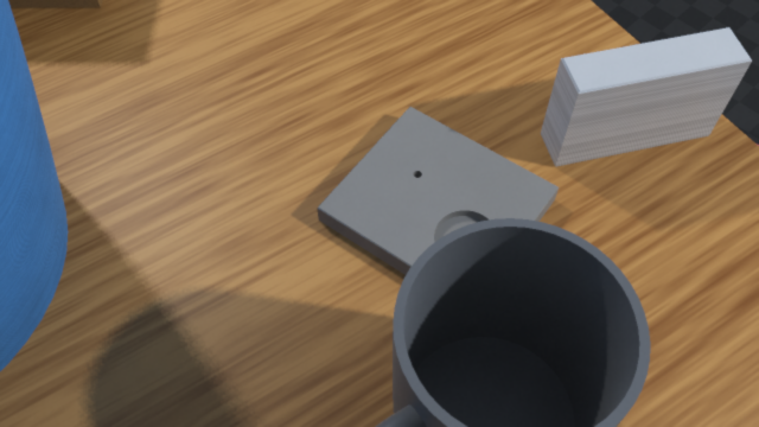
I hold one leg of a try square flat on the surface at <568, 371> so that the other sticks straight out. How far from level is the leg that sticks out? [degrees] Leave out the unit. 1
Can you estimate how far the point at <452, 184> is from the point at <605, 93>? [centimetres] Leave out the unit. 7.7
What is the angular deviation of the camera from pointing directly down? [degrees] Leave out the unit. 33
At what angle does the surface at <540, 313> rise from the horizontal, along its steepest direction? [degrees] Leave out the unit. 89
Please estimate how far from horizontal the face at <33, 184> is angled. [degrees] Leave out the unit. 79
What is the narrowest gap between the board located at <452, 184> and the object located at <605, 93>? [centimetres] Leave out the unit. 1.6
